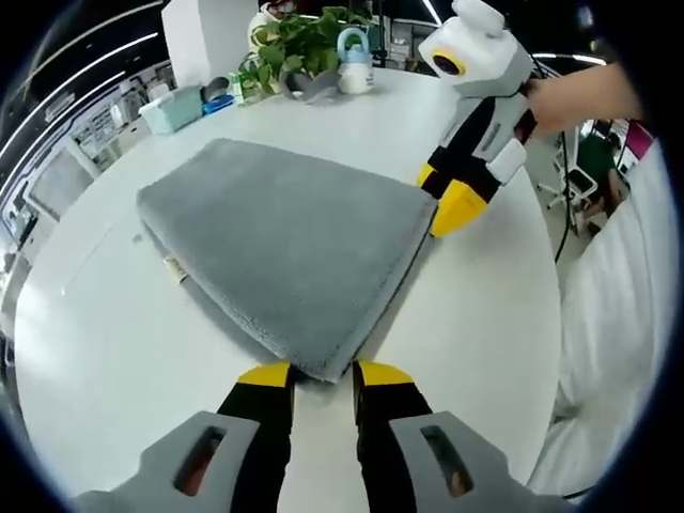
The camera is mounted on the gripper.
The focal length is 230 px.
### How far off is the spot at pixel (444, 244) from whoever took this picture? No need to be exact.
~17 cm

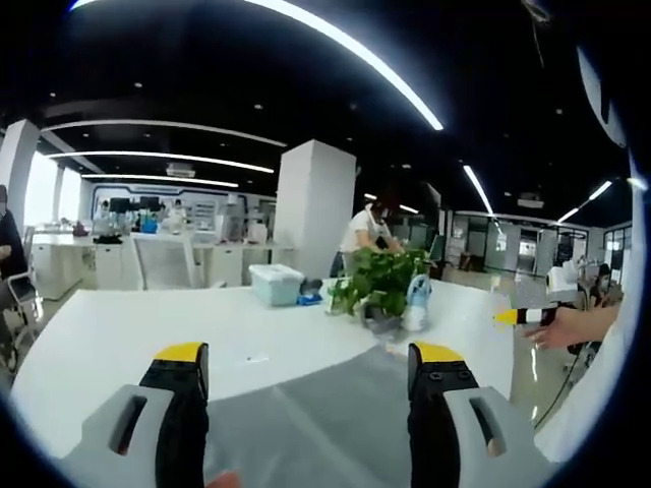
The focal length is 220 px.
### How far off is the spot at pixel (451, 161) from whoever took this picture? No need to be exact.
~345 cm

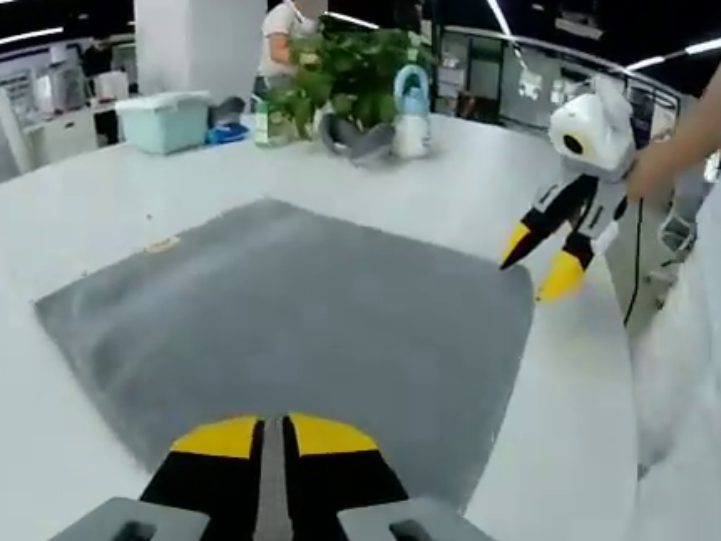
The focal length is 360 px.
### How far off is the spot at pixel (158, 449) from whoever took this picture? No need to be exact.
~16 cm

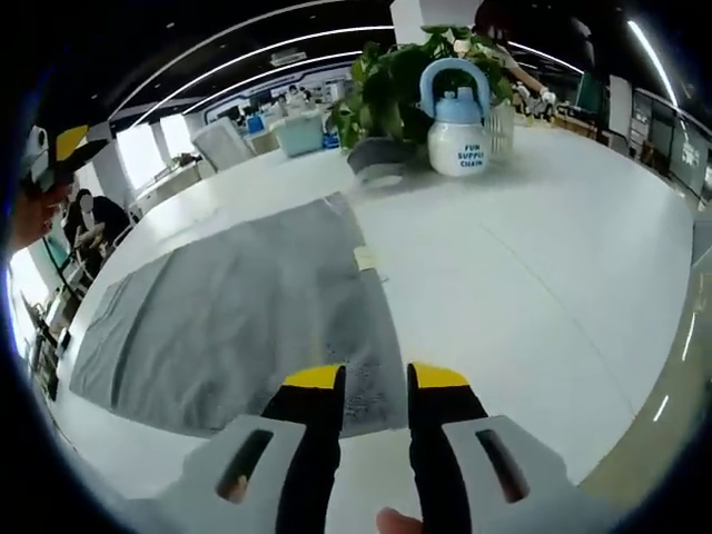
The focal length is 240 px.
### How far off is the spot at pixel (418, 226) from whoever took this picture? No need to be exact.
~28 cm

